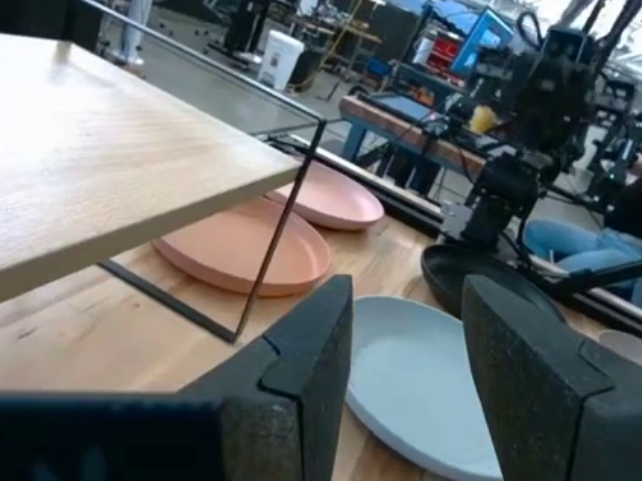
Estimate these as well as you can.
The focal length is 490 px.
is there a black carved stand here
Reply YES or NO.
NO
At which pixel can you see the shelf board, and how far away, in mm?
(34, 147), 189 mm
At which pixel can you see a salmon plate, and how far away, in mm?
(246, 257), 481 mm
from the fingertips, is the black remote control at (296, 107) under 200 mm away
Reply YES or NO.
I don't see any black remote control in this image.
